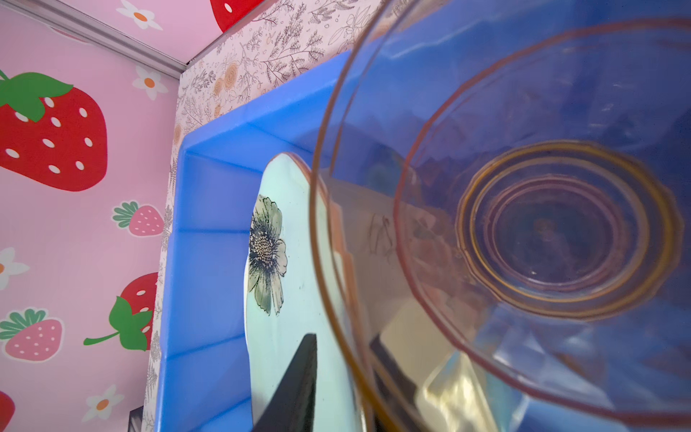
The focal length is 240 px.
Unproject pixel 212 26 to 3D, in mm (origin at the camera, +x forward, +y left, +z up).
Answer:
(435, 231, 308)

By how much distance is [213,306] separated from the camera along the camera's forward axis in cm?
21.8

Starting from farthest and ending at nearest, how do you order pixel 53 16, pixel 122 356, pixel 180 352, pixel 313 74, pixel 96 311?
pixel 122 356
pixel 96 311
pixel 53 16
pixel 180 352
pixel 313 74

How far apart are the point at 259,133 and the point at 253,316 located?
13.9 cm

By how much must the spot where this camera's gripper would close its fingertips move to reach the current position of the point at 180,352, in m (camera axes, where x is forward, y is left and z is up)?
(0.105, 0.131, -0.059)

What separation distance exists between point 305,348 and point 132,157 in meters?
0.632

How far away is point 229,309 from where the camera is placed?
22.9 centimetres

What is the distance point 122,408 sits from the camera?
52.9 centimetres

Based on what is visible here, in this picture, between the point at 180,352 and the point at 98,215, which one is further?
the point at 98,215

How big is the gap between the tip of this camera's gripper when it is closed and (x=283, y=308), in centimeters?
7.7

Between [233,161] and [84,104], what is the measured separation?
0.476 metres

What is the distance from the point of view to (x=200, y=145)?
191mm

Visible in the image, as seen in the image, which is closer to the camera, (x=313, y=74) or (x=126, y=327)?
(x=313, y=74)

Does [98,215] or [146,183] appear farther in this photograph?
[146,183]

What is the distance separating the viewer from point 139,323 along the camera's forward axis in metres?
0.544

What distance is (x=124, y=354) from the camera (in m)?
0.527

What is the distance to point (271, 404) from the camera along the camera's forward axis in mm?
62

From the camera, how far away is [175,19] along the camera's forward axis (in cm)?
43.0

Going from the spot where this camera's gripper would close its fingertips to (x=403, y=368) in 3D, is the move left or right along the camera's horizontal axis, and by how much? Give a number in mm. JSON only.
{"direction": "right", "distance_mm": 25}

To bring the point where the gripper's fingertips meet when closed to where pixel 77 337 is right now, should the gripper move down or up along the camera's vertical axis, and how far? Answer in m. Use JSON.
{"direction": "down", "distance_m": 0.181}

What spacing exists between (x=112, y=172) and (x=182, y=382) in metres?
0.493

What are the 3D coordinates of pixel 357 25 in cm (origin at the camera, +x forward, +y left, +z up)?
(22.5, -1.5, 16.0)

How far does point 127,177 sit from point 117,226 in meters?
0.098

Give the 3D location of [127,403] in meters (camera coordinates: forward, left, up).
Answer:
(0.535, 0.472, -0.400)

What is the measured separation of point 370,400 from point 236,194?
19.7cm

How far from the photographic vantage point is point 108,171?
0.490 metres

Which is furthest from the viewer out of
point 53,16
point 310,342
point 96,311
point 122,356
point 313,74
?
point 122,356
